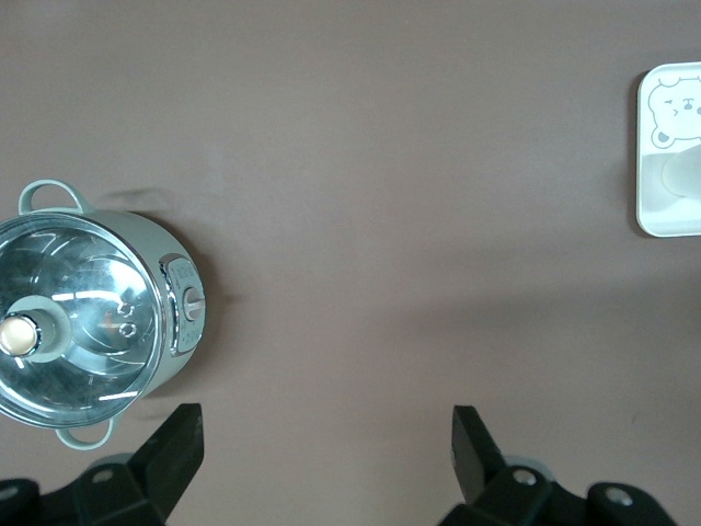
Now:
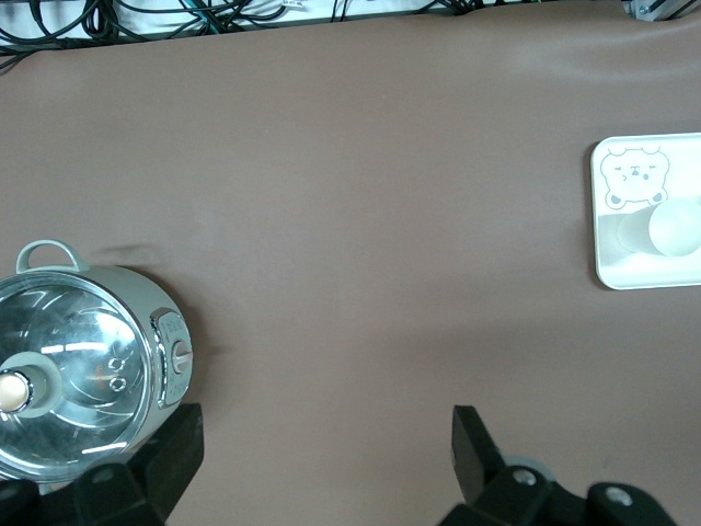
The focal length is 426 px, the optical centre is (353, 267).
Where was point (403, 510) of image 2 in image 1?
[422, 461]
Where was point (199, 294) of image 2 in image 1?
[211, 241]
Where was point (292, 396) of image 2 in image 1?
[309, 346]
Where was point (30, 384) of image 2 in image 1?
[37, 328]
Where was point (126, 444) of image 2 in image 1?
[139, 392]
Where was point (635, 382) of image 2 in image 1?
[672, 337]
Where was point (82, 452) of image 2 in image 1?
[98, 398]
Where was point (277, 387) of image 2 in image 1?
[293, 337]
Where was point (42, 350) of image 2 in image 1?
[52, 297]
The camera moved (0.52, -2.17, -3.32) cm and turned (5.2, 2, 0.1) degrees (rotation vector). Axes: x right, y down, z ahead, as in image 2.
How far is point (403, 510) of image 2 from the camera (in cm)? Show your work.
Same point in image 1: (422, 461)
Lens distortion: small
Without the rotation = (422, 461) rotated by (-5.2, -2, -0.1) degrees = (410, 509)
Disparity in x = 410 - 403 = 7 px, too small to triangulate
Depth by eye ≈ 61.8 cm
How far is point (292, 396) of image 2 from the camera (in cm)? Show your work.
Same point in image 1: (309, 346)
Lens distortion: small
Without the rotation = (309, 346) rotated by (-5.2, -2, -0.1) degrees = (293, 387)
Disparity in y = 387 - 396 = -9 px, too small to triangulate
Depth by eye ≈ 61.5 cm
